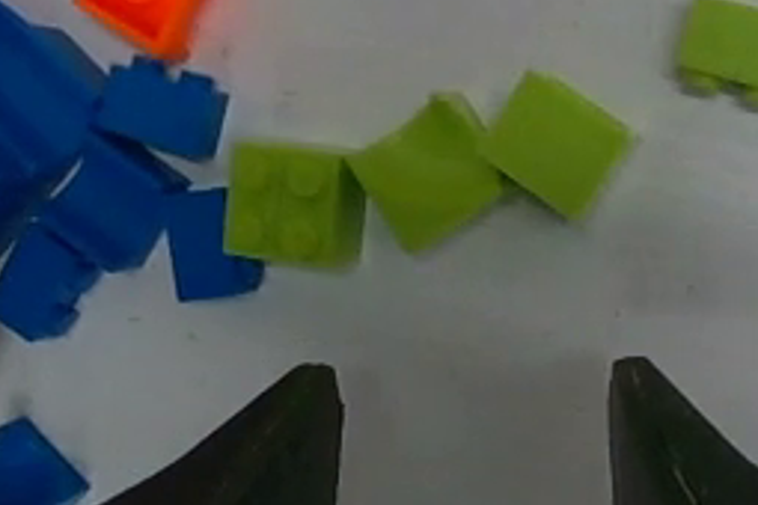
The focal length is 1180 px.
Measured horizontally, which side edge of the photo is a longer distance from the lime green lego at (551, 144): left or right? left
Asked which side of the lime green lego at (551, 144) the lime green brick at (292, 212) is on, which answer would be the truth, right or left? left
